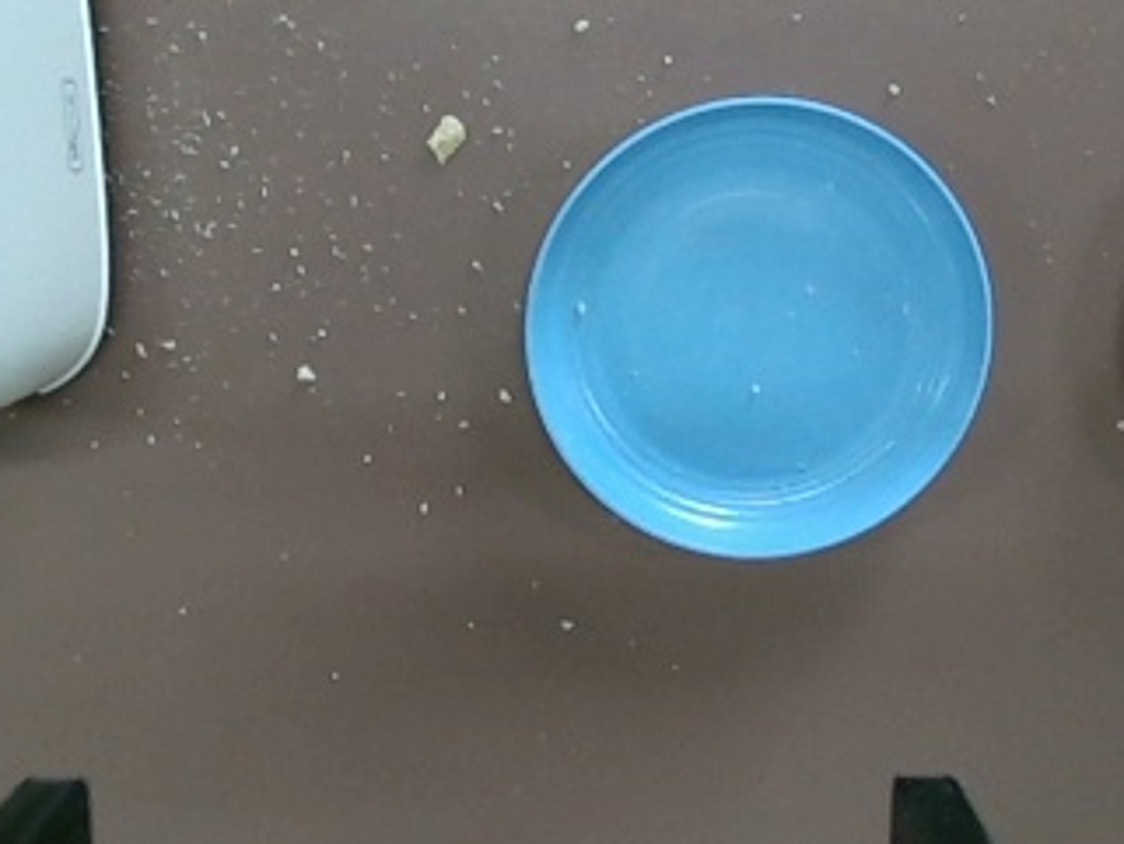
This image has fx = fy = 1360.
width of the blue plate - 19.4 centimeters
